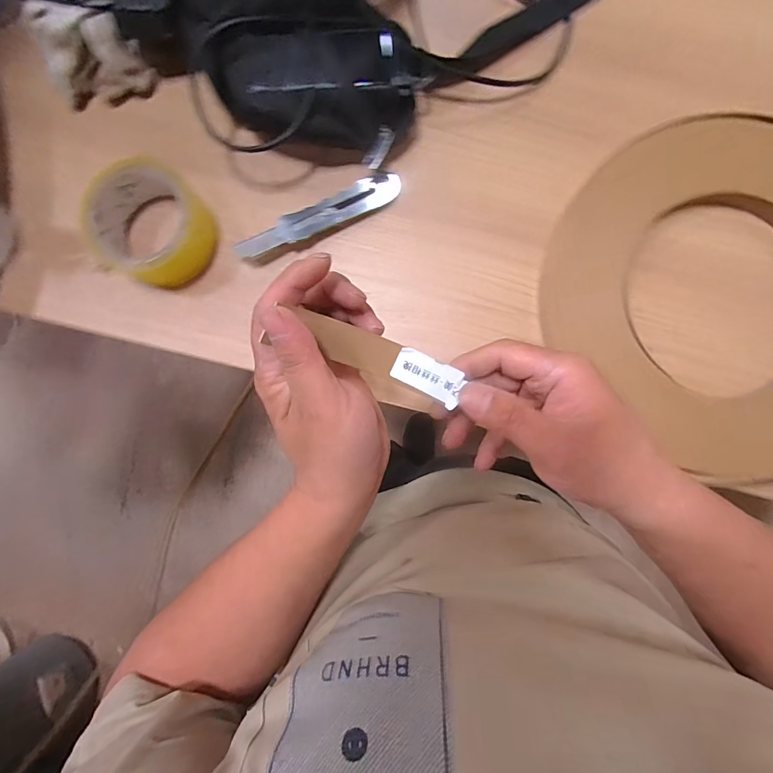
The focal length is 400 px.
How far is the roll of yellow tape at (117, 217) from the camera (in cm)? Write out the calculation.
Edge pixels: (82, 226), (218, 227)
Physical size parallel to the image plane ≈ 12.4 cm
Size in the image = √((218 − 82)² + (227 − 226)²) = 136 px
Depth = focal length × physical size ÷ size in the image = 400 × 12.4 ÷ 136 = 36.5 cm
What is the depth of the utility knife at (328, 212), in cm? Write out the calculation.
Edge pixels: (238, 257), (400, 180)
Physical size parallel to the image plane ≈ 16.8 cm
Size in the image = √((400 − 238)² + (257 − 180)²) = 179 px
Depth = focal length × physical size ÷ size in the image = 400 × 16.8 ÷ 179 = 37.5 cm
